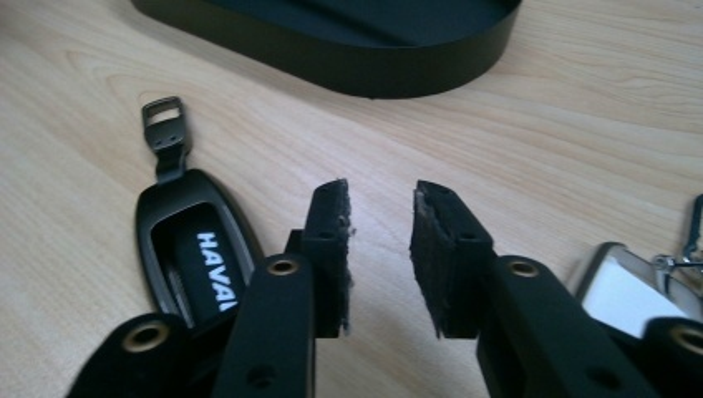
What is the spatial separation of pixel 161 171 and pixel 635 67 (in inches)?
9.82

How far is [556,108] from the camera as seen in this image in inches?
7.17

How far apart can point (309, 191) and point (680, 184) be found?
16.0cm

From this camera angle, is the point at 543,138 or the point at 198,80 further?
the point at 198,80

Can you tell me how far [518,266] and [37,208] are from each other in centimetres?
19.5

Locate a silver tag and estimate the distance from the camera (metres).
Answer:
(617, 287), 0.119 metres

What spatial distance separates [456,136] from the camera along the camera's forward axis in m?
0.174

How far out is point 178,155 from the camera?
0.519ft

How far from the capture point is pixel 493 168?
16.3cm

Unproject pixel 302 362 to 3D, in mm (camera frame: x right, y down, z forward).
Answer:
(-7, 23, 50)

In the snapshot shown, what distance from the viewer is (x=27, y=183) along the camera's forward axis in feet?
0.553

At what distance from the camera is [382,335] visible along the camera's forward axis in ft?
0.404

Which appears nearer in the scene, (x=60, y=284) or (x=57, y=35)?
(x=60, y=284)

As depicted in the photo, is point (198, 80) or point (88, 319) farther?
point (198, 80)

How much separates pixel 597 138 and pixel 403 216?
10.4cm

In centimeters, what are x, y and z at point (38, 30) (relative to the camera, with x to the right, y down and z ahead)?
(-21.1, -11.4, 24.3)

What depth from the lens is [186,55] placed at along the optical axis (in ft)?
0.724

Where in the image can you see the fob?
(196, 249)

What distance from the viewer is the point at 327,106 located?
18.9 cm
